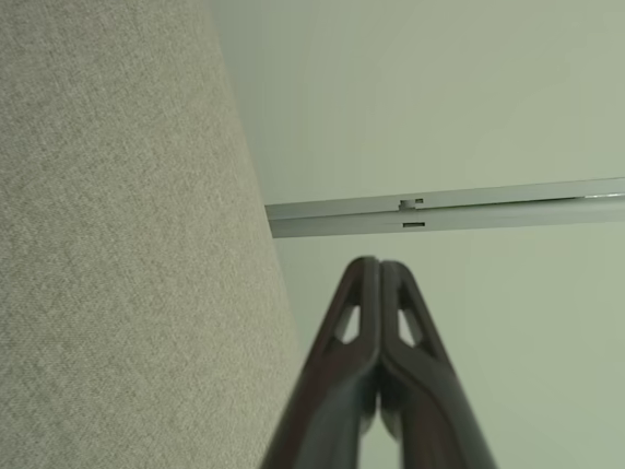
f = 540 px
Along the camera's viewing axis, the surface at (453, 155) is 26.1 inches out.
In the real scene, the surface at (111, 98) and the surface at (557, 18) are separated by 19.2 inches, point to point.
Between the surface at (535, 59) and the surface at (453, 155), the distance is 5.9 inches.
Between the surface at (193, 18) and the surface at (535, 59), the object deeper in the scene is the surface at (535, 59).
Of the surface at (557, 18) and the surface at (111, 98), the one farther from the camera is the surface at (557, 18).
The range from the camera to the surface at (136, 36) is 9.7 inches.
